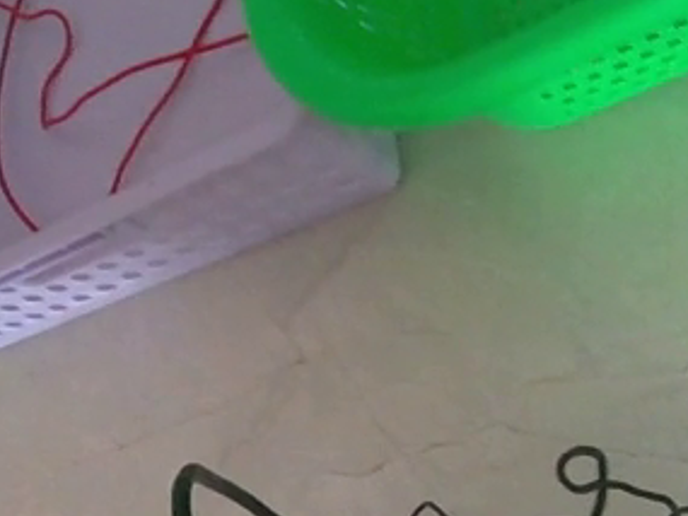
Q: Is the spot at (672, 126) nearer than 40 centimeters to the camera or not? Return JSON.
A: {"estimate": true}
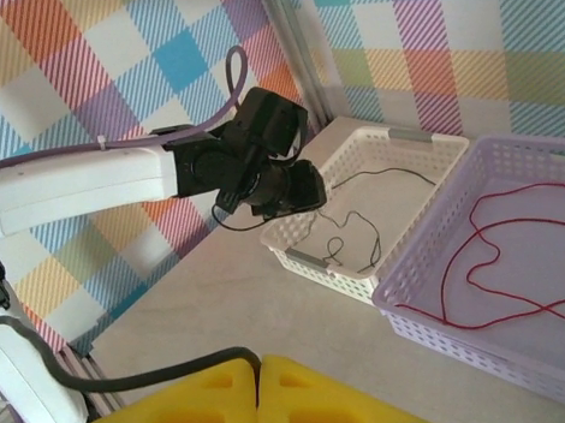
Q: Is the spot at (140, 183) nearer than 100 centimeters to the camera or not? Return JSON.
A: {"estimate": true}
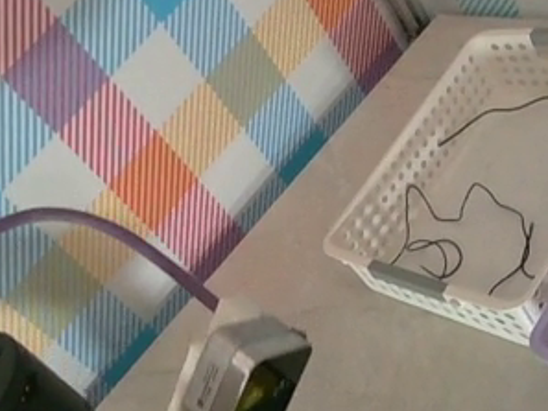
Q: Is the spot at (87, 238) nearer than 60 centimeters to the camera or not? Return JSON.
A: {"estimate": false}
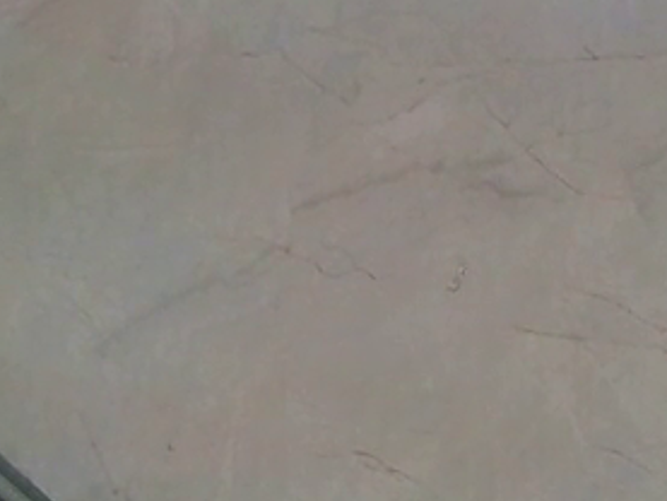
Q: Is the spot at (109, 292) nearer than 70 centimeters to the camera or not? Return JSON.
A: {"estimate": true}
